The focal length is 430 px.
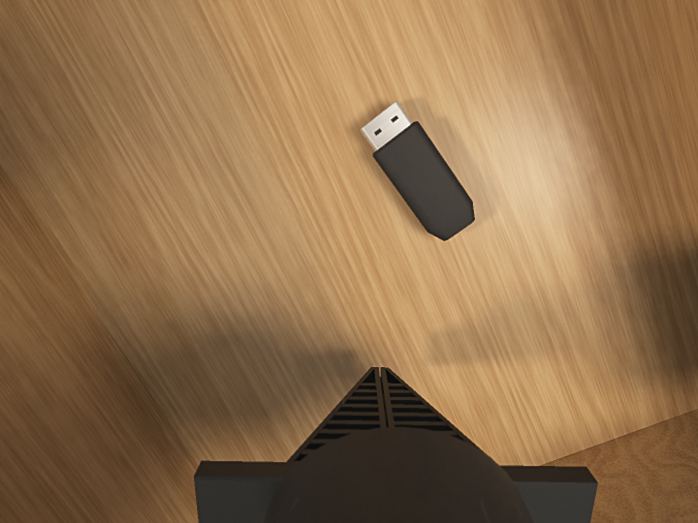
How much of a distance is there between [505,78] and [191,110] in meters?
0.108

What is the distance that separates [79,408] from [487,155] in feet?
0.538

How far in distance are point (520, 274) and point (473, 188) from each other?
38mm

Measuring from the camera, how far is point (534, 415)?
18.1cm

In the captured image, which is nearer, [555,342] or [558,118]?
[558,118]

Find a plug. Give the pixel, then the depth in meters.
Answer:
(419,172), 0.144 meters

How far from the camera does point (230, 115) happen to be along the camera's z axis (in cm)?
15.1

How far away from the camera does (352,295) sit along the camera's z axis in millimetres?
168

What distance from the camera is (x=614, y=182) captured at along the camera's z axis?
155 mm

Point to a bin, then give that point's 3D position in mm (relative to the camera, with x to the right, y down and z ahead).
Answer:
(305, 270), at (-16, 4, 165)

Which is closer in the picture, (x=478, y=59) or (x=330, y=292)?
(x=478, y=59)

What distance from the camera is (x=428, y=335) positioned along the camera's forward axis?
172 millimetres

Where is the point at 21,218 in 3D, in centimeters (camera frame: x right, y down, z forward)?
(-11.7, -1.5, 15.5)

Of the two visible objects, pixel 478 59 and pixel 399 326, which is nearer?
pixel 478 59

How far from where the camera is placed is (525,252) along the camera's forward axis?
0.162 metres

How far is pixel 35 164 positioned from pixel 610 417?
0.245 m

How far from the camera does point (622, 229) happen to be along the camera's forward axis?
0.159m

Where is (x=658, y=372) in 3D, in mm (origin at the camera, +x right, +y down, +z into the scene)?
(125, 45, 174)

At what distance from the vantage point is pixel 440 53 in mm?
144
